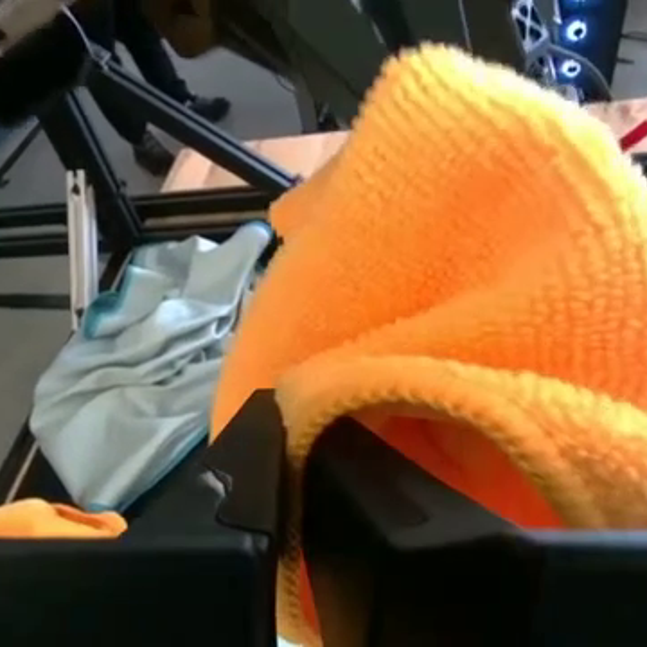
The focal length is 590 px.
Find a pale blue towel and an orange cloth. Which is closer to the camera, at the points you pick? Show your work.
Pale blue towel: at (124, 389), depth ≈ 47.9 cm
Orange cloth: at (24, 520), depth ≈ 36.6 cm
Comparison: 36.6 < 47.9
Closer: orange cloth
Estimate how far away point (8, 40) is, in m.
0.135
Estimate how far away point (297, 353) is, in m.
0.110
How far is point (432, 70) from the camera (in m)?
0.093
